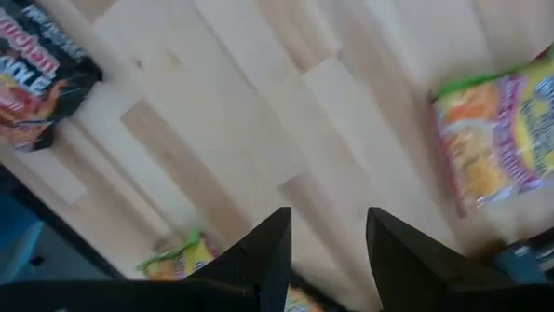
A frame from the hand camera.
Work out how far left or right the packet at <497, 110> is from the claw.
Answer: 15.8 cm right.
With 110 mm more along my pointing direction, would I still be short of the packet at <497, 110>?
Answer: Yep.
